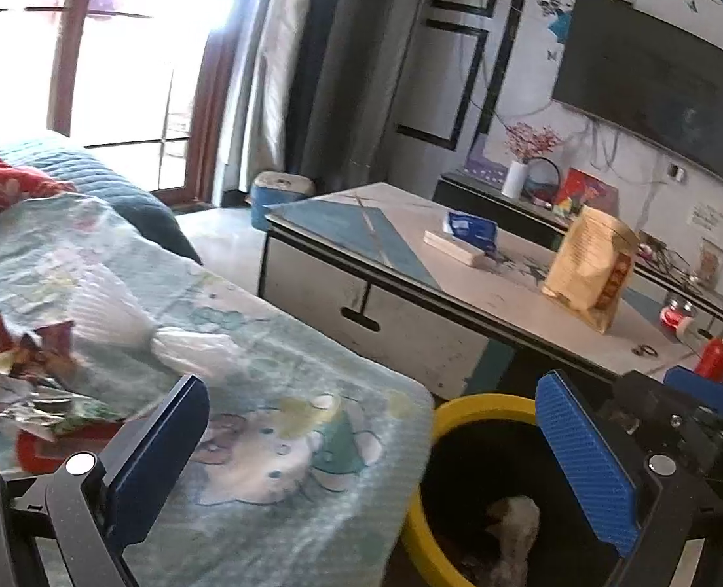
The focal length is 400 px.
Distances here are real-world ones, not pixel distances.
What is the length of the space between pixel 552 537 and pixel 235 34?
2232 mm

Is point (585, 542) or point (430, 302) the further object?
point (430, 302)

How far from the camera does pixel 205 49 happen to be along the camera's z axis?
1.639 meters

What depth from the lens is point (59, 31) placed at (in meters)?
0.992

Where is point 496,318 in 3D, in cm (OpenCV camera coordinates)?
(27.2, 5.2, 78.5)

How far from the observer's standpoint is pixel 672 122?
5.035 feet

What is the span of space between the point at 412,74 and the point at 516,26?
0.754 m

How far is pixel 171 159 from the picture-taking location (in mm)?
1877

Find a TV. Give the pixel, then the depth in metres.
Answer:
(662, 84), 1.491 metres

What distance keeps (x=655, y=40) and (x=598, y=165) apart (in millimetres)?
856

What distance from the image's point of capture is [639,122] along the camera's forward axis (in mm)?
1650

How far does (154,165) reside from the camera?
1.808 metres

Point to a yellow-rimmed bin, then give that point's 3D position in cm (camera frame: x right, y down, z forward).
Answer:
(452,408), at (9.2, 11.7, 39.1)

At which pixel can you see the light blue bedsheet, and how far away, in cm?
(262, 398), 27.3 cm

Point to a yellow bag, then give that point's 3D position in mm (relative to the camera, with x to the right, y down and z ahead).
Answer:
(590, 267), at (523, -54, 815)

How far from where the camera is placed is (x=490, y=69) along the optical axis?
2074mm

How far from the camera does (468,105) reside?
2225 mm

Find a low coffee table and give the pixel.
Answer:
(498,300)

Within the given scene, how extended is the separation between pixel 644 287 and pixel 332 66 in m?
2.050

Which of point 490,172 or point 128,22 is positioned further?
point 490,172

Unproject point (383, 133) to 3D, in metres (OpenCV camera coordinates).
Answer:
(0.130, -0.954, 2.279)
